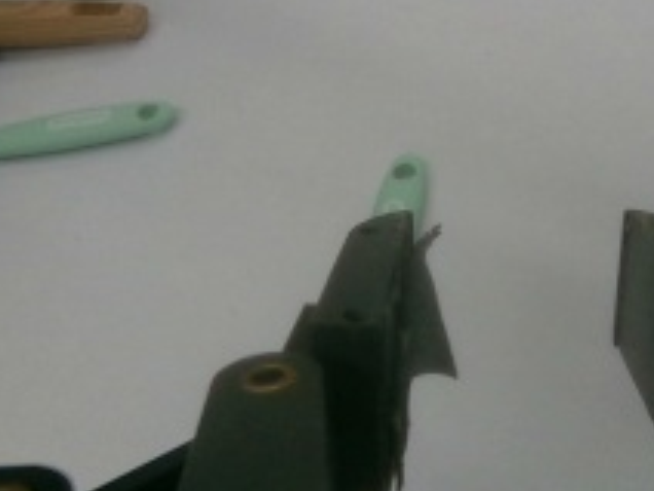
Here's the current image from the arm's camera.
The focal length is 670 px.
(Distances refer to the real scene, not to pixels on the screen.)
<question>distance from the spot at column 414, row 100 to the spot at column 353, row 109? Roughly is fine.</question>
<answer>About 24 millimetres.</answer>
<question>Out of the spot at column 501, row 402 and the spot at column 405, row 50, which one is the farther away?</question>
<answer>The spot at column 405, row 50 is deeper.</answer>
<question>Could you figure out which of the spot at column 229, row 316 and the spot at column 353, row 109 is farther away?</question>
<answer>My answer is the spot at column 353, row 109.</answer>
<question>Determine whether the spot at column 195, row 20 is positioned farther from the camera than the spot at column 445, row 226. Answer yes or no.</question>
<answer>Yes.</answer>
